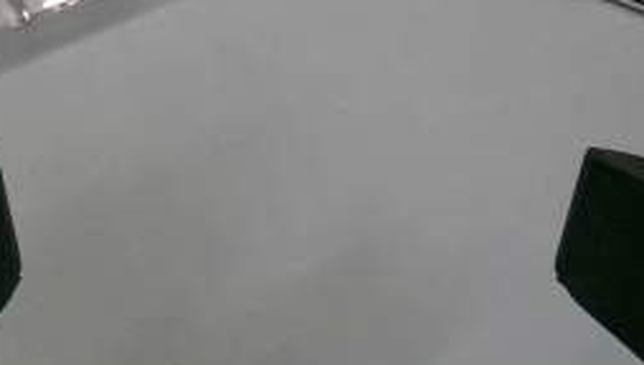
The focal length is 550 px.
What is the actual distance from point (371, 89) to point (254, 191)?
70 millimetres

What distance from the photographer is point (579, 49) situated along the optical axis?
0.262 meters

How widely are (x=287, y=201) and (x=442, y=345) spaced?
7.0 cm

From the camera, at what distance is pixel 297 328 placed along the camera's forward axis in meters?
0.169

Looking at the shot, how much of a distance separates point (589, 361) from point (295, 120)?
0.129 m

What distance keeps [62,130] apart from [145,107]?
33 millimetres

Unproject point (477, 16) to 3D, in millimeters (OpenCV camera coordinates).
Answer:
(70, -76, 268)

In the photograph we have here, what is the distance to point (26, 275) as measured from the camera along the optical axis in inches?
6.57

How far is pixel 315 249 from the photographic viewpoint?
186 mm

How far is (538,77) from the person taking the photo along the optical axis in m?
0.248

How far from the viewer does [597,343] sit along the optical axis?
0.180 meters

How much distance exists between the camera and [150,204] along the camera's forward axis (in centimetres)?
18.8

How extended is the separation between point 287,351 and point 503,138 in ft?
0.399

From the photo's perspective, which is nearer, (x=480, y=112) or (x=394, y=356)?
(x=394, y=356)

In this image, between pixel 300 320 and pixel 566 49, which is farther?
pixel 566 49

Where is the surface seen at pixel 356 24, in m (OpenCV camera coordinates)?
(0.014, -0.071, 0.256)

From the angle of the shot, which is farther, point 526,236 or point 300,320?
point 526,236

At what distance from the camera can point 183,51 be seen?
0.234 metres

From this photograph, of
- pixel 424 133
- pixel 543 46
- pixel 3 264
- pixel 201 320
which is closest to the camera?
pixel 3 264

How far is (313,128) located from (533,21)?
0.124 m

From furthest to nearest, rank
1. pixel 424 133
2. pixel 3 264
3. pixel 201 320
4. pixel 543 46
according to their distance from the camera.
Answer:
pixel 543 46, pixel 424 133, pixel 201 320, pixel 3 264

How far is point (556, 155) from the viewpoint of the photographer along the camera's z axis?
0.733 feet

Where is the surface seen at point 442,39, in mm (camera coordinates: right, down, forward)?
(52, -63, 256)
